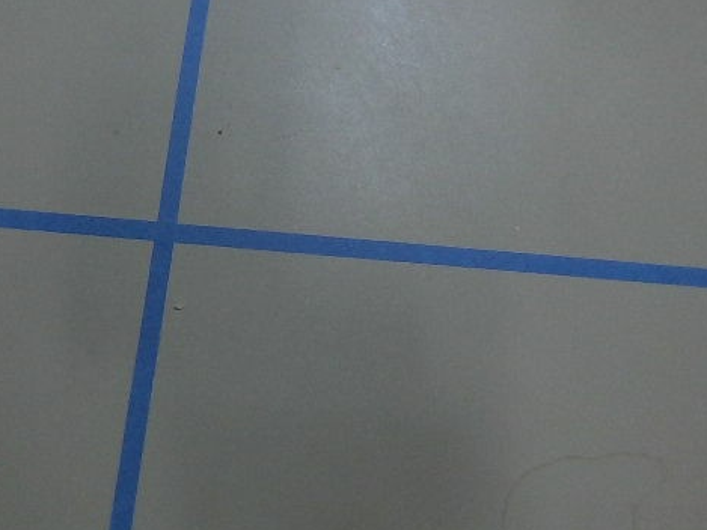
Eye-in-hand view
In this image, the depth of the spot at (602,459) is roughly 34 centimetres.
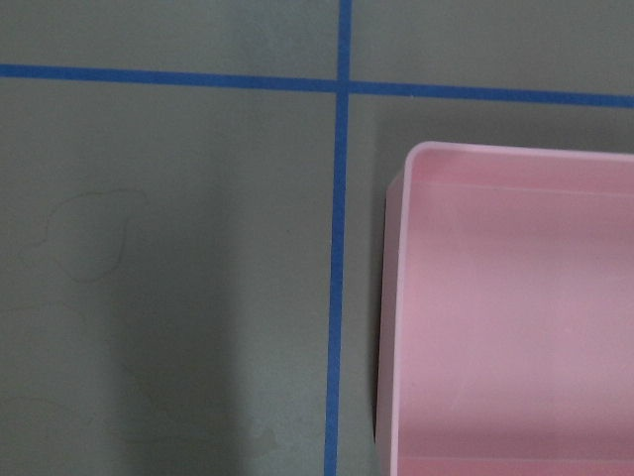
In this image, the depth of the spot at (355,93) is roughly 37 centimetres.
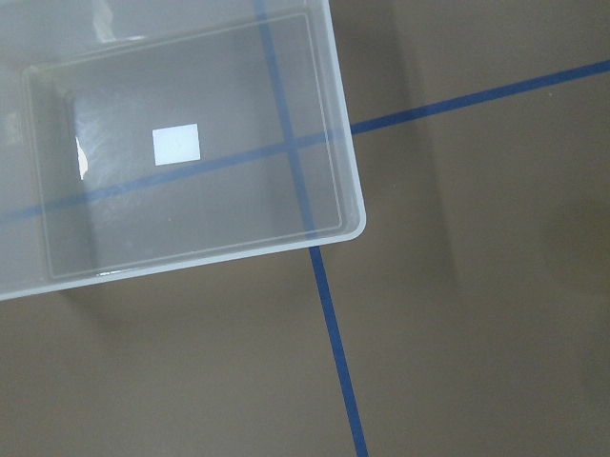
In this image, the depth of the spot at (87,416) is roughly 44 centimetres.
